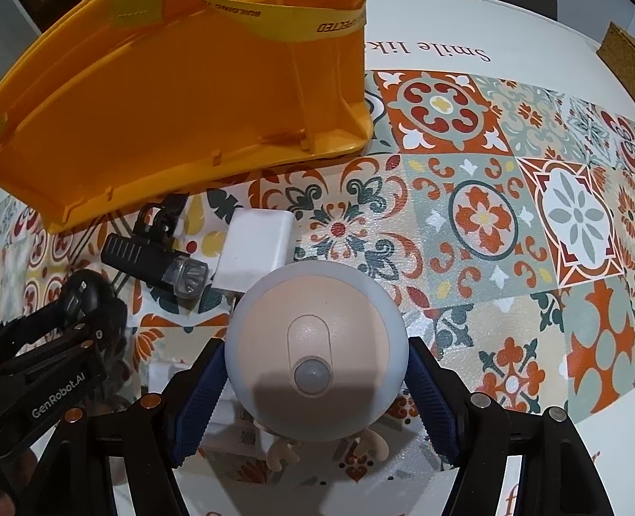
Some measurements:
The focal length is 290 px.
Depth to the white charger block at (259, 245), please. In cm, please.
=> 14 cm
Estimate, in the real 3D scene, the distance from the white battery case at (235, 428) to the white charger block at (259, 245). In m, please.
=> 0.10 m
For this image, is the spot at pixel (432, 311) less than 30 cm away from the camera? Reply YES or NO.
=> YES
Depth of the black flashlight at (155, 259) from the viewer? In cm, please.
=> 14 cm
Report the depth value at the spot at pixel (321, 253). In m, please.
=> 0.16 m
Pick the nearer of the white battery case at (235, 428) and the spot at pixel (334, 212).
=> the white battery case at (235, 428)
